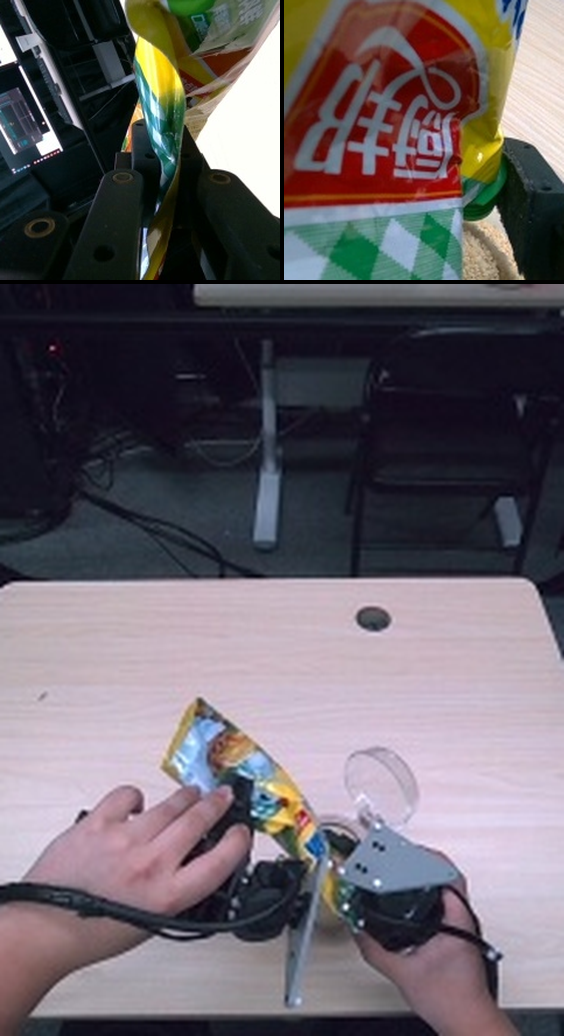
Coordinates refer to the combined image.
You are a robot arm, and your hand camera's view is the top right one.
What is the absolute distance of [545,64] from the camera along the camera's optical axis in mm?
375

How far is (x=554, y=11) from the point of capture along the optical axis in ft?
1.60

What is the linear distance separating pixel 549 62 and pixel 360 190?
0.37 m

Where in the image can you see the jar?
(495, 275)

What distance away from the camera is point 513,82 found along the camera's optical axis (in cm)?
33.6

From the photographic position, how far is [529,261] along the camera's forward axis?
78 mm

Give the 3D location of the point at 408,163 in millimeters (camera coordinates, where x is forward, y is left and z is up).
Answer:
(59, 3, -4)

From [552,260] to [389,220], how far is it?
0.148 feet

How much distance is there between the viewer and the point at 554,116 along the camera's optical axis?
12.15 inches

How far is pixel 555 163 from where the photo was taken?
10.47 inches

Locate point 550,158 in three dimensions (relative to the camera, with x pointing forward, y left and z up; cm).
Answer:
(26.9, -10.3, -1.5)

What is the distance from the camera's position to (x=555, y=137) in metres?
0.29

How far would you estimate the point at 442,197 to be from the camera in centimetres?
6.3
